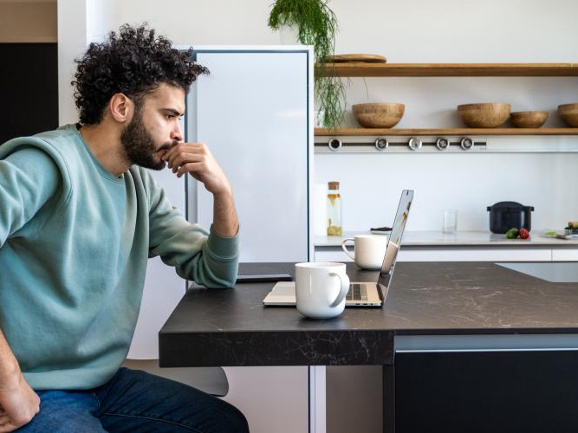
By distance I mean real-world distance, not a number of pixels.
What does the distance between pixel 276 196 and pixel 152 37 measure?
4.36 ft

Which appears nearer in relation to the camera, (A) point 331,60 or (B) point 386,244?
(B) point 386,244

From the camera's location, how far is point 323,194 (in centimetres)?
356

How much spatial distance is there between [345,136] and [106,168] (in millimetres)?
2550

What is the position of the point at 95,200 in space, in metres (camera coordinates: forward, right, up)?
(1.44, -0.41, 0.03)

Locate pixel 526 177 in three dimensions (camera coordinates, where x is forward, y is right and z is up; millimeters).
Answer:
(4058, 1413, 235)

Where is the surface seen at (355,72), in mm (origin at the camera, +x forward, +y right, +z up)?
(3761, 370, 802)

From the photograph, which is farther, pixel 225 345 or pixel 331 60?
pixel 331 60

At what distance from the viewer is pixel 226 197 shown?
5.21 ft

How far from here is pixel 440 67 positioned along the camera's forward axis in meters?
3.74

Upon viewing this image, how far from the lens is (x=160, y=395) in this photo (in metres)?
1.52

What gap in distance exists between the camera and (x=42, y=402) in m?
1.29

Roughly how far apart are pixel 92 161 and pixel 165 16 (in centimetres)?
271

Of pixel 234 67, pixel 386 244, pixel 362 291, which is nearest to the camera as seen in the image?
pixel 362 291

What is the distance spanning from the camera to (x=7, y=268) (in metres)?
1.32

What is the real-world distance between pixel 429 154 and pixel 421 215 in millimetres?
361

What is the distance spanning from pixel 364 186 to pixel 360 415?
2.56 m

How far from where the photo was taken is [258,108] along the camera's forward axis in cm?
289

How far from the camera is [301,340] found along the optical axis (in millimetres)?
1061

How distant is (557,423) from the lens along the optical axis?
3.71 feet

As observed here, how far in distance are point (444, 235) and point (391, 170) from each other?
0.54 metres

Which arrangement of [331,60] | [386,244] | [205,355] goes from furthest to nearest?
[331,60], [386,244], [205,355]

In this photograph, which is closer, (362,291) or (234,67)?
(362,291)
